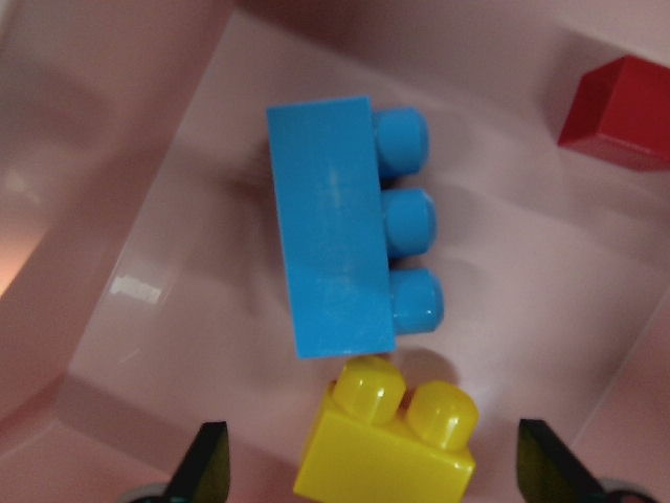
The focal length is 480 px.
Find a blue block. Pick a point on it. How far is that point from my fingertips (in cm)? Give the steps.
Where the fingertips would meet: at (375, 427), depth ~ 16.0 cm
Blue block: at (342, 225), depth ~ 19.2 cm
Ahead = object depth - fingertip depth = 19.2 - 16.0 = 3.2 cm
Right of the fingertips ~ -1.1 cm
Down from the fingertips ~ -6.8 cm
Distance = sqrt(ahead**2 + right**2 + down**2) = sqrt(3.2**2 + (-1.1)**2 + (-6.8)**2) = 7.6 cm
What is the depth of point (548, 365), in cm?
23.9
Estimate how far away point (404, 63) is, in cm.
22.3
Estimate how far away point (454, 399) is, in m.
0.209
